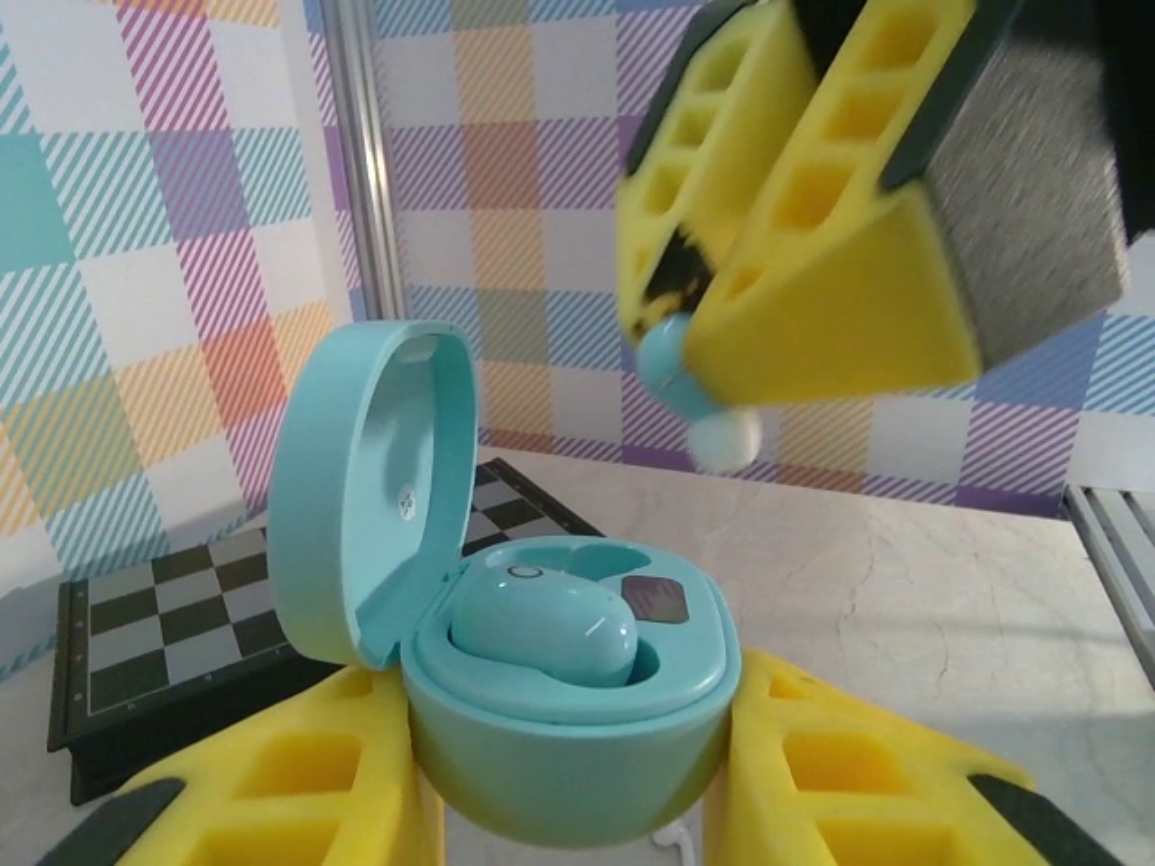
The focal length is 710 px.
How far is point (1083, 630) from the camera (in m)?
0.475
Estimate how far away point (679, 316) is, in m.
0.114
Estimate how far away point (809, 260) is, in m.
0.091
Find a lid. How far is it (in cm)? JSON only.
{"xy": [370, 489], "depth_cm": 8.9}
